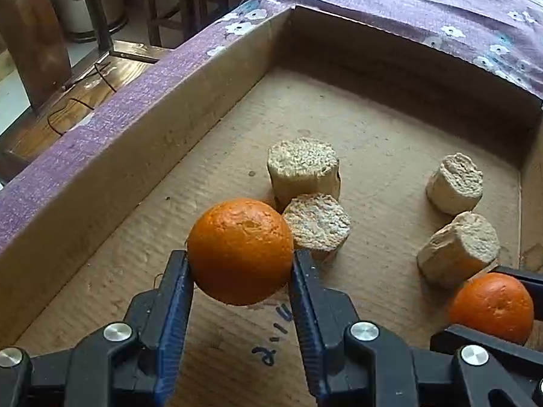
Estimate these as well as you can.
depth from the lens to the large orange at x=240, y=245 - 105 millimeters
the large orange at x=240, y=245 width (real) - 32 millimeters
